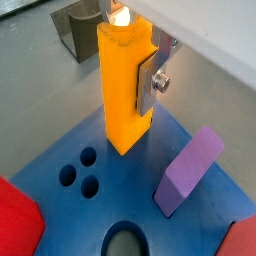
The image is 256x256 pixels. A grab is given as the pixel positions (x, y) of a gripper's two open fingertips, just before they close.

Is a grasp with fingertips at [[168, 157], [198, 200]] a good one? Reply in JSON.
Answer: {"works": true}

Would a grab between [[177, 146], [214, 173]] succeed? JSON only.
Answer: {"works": true}

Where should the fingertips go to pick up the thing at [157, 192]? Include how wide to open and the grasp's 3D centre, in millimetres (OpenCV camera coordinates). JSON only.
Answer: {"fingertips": [[166, 155], [203, 201]], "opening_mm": 44, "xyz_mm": [56, 34, 147]}

